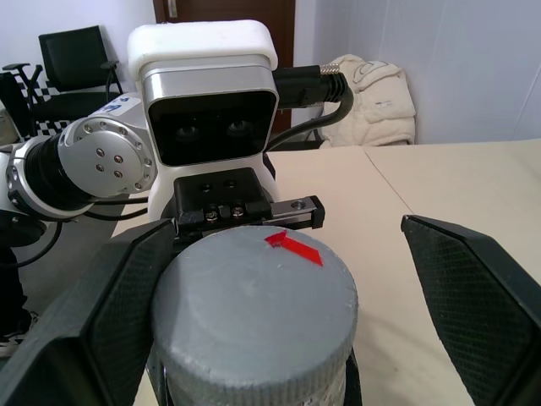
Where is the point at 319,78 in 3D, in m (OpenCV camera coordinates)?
(0.024, -0.051, 0.143)

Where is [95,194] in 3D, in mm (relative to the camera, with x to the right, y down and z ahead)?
(-121, -2, 240)

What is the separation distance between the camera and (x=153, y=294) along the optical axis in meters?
0.075

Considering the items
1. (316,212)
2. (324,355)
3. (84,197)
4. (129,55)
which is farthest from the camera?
(84,197)

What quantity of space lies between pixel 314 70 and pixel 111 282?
11.8cm

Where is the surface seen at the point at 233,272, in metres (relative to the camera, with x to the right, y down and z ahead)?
(-0.007, 0.018, 0.081)

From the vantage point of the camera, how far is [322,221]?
141 millimetres

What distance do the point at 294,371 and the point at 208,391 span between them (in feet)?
0.054

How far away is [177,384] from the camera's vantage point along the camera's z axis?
2.67 inches

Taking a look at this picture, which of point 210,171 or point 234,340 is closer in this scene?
point 234,340

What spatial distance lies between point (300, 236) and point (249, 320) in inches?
1.15

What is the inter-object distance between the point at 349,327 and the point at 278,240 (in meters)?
0.028

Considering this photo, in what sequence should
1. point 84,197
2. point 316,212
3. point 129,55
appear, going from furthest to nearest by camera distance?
point 84,197 → point 316,212 → point 129,55

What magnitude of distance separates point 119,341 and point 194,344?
0.014 meters

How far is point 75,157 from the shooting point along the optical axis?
0.218 meters

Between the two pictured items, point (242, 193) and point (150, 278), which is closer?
point (150, 278)

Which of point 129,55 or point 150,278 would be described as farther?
point 129,55

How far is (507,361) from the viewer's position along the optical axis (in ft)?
0.197

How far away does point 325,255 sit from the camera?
86 millimetres

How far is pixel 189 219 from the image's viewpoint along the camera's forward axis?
0.419ft

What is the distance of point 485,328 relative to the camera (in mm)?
65

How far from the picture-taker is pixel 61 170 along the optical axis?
229mm
